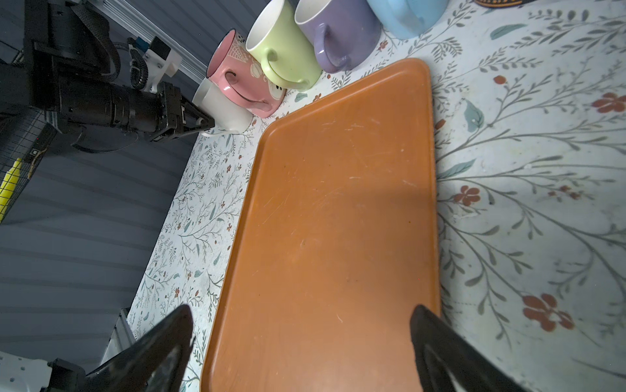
Q1. Looking at this frame, should the TCP go left to align with the pink patterned ceramic mug @ (244, 77)? Return a boolean.
A1. True

Q2. gripper to the plain white ceramic mug @ (225, 108): go left or go right? Reply in plain English.
A2. I'm going with left.

Q3. How should the TCP move vertically in its camera image, up or down, to point straight at the plain white ceramic mug @ (225, 108)? Reply in plain English.
A3. Up, in the camera frame.

Q4. In the eye-in-hand camera, how far vertically is the pink patterned ceramic mug @ (244, 77) from the gripper's approach line? Round it. Reply in plain English.
A4. Estimate: 3 inches up.

Q5. From the tips of the fingers, how far forward along the approach axis is the plain white ceramic mug @ (225, 108)? Round it. Reply in plain English.
A5. Looks like 15 inches.

